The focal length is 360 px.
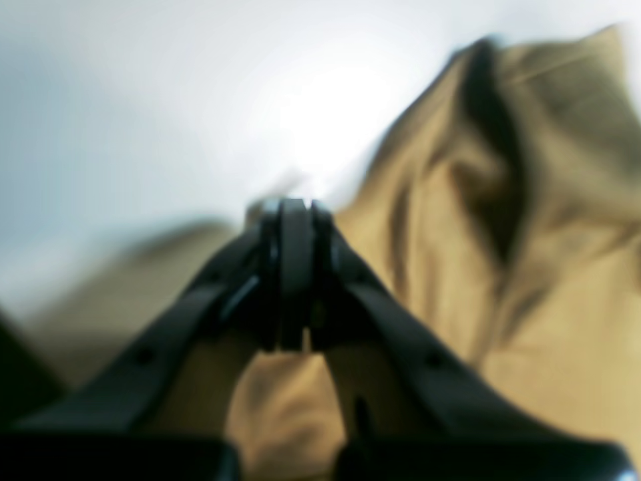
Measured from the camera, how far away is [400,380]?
62 millimetres

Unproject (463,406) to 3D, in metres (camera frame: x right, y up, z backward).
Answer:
(0.021, -0.025, -0.056)

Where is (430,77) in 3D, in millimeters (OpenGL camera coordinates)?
(60, 90, -207)

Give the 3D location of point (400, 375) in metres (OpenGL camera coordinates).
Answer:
(0.013, -0.023, -0.062)

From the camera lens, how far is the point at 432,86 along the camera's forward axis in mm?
207

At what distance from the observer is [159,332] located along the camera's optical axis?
0.066 metres

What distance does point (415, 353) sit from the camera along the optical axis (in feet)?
0.216

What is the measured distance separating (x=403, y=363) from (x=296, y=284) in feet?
0.134

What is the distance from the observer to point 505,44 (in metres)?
0.224

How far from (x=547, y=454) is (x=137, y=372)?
5.7 cm

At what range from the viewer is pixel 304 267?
0.321 feet

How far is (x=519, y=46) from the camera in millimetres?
227

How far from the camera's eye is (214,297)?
0.077 metres

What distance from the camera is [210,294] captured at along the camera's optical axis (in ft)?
0.255
